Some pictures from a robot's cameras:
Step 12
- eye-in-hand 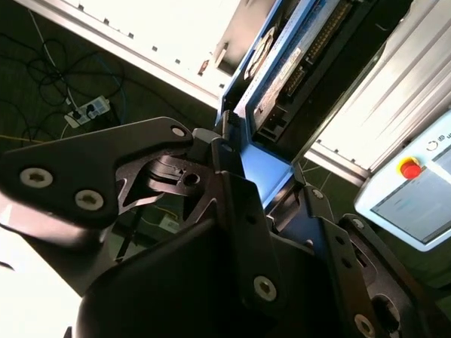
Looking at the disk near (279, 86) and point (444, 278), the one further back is point (444, 278).
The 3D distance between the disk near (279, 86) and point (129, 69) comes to 133.0 centimetres.
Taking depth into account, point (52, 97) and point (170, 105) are 56.0 centimetres apart.
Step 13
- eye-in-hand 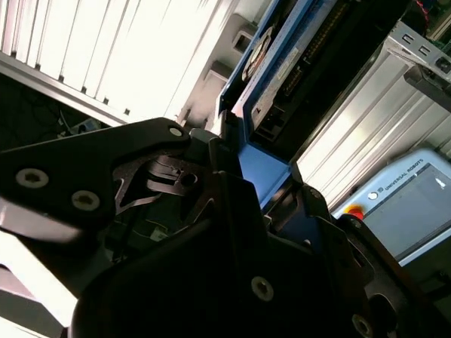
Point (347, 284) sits 8.3 centimetres from the camera.
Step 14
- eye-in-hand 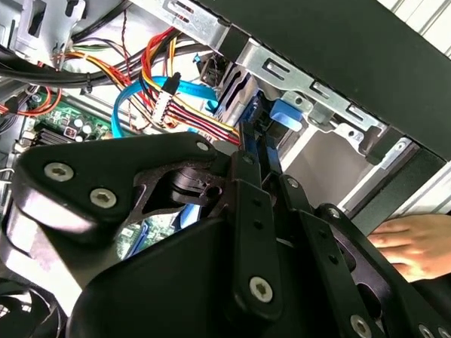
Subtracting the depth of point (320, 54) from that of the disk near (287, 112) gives 2.6 centimetres.
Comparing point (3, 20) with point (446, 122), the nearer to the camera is point (446, 122).
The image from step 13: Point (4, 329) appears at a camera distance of 40.2 centimetres.
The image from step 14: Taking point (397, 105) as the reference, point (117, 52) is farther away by 12.6 centimetres.
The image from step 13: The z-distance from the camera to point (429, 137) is 52.3 centimetres.
